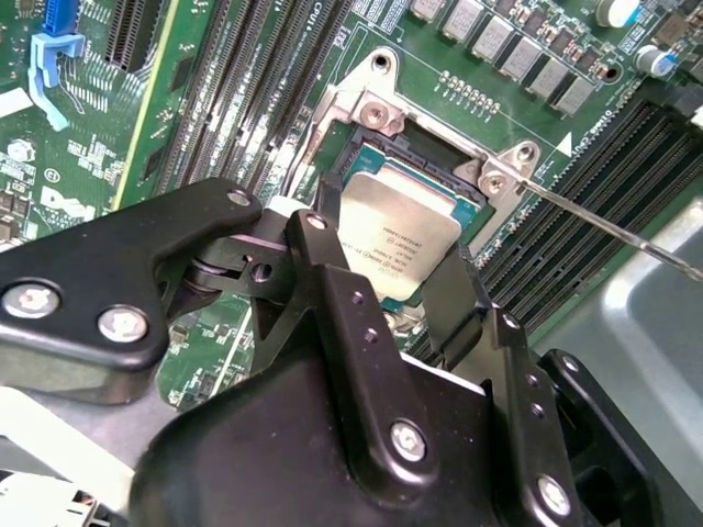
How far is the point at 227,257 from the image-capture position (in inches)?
4.05

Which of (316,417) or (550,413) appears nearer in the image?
(316,417)

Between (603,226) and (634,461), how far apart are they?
0.055 meters

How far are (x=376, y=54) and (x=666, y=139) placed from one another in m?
0.096

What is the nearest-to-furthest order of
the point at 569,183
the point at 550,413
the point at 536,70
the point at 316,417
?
the point at 316,417, the point at 550,413, the point at 536,70, the point at 569,183

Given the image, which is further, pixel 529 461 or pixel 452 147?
pixel 452 147

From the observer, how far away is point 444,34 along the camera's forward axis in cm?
12.3

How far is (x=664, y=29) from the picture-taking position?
12.3 cm

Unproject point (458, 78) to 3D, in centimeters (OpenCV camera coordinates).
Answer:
(3.3, -5.5, 13.1)

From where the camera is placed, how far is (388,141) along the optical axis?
0.458ft

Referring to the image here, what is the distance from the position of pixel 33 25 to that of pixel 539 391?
0.154m

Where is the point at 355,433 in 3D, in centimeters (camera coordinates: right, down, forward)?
(0.1, 2.5, 6.4)

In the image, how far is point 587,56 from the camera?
127 mm

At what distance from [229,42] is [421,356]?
14.3cm

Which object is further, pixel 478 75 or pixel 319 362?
pixel 478 75

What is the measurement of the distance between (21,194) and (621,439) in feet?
0.654

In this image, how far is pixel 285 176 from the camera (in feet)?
0.486

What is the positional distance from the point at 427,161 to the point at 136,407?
113mm

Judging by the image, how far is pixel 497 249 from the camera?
0.537ft

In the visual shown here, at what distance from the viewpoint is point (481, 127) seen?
0.456 ft

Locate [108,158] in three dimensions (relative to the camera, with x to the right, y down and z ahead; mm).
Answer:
(-83, -35, 148)

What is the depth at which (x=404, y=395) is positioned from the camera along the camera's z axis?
0.070 m

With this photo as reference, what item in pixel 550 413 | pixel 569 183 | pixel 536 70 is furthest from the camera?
pixel 569 183
